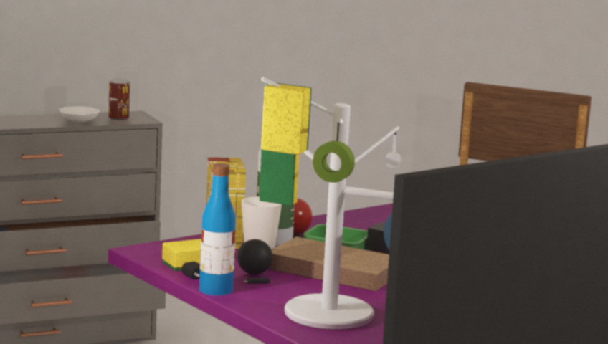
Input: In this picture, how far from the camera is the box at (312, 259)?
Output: Roughly 8.8 ft
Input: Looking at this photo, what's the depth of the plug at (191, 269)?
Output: Roughly 8.6 ft
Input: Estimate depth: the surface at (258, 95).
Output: Roughly 17.4 ft
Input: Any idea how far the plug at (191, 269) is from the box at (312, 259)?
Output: Roughly 0.7 ft
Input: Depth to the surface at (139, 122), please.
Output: Roughly 14.8 ft
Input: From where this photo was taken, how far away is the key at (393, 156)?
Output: Roughly 8.4 ft
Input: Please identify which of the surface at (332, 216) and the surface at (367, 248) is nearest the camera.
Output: The surface at (332, 216)
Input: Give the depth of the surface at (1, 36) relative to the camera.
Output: Roughly 16.0 ft
